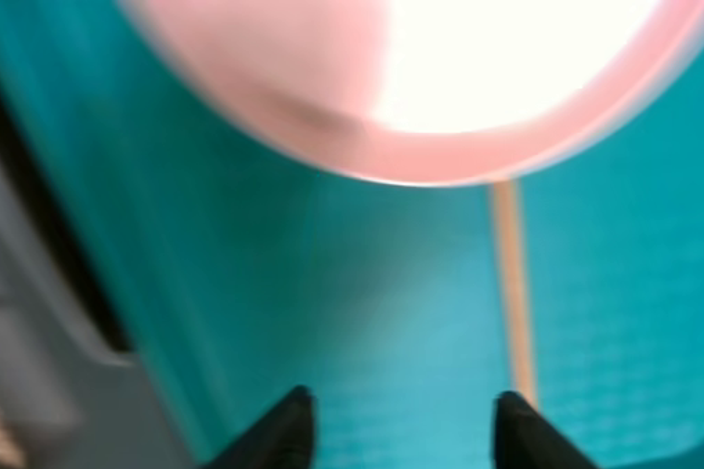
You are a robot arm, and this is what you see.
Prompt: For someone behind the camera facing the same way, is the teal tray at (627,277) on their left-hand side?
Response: no

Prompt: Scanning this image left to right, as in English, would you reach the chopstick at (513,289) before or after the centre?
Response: after

